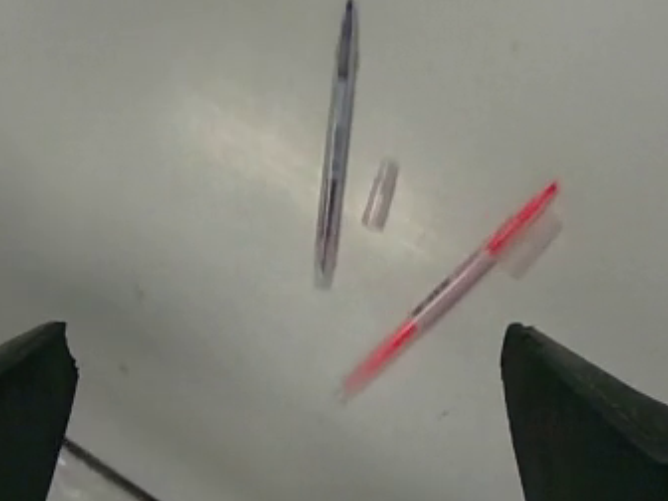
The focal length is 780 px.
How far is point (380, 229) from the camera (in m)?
0.379
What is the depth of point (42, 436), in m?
0.132
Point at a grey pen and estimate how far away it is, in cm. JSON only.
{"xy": [348, 36], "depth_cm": 39.2}
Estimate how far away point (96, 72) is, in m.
0.416
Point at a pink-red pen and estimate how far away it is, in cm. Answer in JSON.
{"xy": [482, 261], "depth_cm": 36.8}
